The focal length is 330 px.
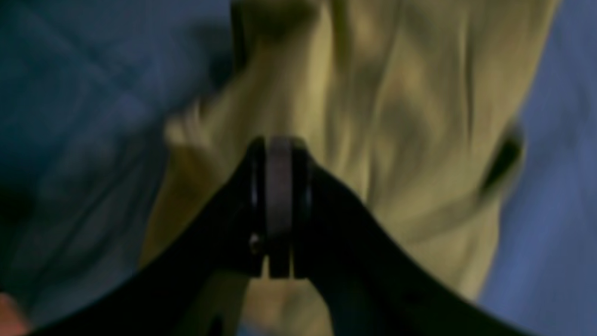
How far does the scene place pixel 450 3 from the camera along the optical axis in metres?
0.244

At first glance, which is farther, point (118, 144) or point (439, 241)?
point (118, 144)

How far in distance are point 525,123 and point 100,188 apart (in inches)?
11.57

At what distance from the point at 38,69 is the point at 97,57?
0.053m

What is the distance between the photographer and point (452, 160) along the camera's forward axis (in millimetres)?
211

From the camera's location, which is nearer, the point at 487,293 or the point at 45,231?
the point at 487,293

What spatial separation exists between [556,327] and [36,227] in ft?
1.124

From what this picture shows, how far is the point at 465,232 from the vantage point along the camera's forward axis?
0.648 ft

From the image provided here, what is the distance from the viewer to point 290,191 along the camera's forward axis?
90 millimetres

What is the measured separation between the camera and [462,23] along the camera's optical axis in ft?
0.783

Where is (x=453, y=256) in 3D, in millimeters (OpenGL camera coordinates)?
(90, -51, -193)

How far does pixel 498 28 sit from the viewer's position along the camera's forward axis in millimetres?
234

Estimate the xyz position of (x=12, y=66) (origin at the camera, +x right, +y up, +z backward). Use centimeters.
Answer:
(-24.6, 8.7, -27.0)

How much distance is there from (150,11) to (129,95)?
77 millimetres

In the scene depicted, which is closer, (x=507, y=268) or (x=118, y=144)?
(x=507, y=268)

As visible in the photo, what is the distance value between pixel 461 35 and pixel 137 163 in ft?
0.823

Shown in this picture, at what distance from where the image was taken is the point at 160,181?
234mm

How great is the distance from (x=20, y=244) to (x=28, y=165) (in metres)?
0.060

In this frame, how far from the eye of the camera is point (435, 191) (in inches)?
8.17

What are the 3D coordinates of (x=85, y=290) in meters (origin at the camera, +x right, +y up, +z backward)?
(-0.148, -0.085, -0.218)

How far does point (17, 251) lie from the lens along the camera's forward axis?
0.757ft
